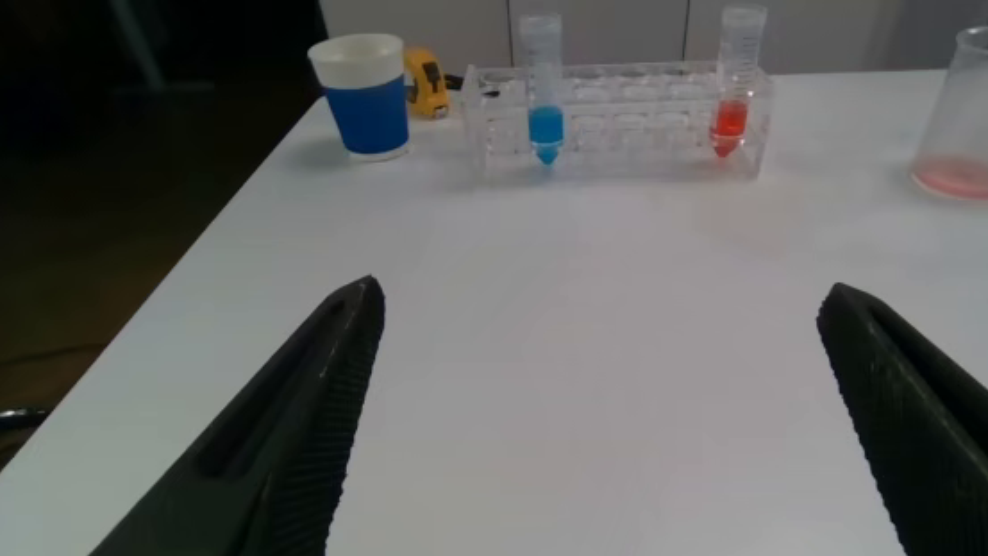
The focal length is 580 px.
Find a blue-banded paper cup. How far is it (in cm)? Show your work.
Pixel: (356, 61)
Edge pixels: (354, 34), (362, 159)
Size in pixels = sqrt((362 - 354)**2 + (159 - 34)**2) = 125 px
Physical size ~ 10.7 cm
Depth = focal length * physical size / size in pixels = 580 * 10.7 / 125 = 49.6 cm
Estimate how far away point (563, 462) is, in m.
0.264
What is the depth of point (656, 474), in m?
0.257
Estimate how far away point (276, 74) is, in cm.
301.2
